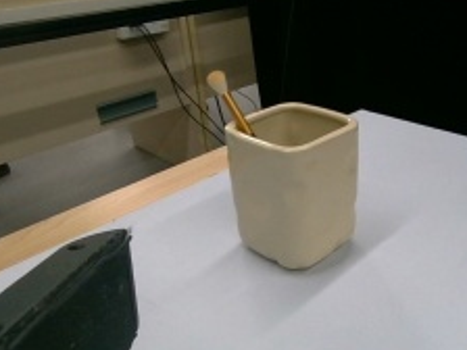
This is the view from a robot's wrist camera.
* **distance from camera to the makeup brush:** 324 mm.
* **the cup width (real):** 95 mm.
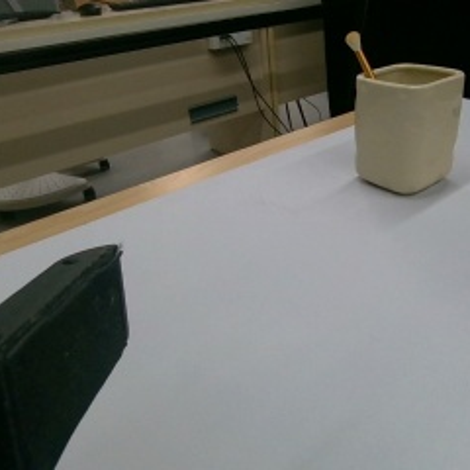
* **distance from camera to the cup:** 368 mm.
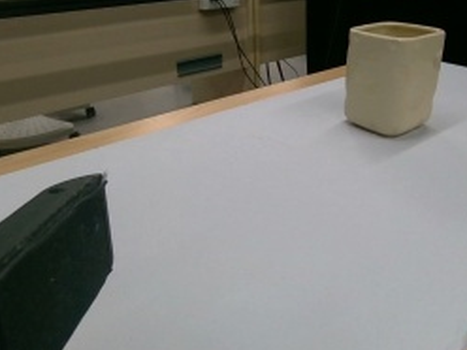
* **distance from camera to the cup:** 402 mm.
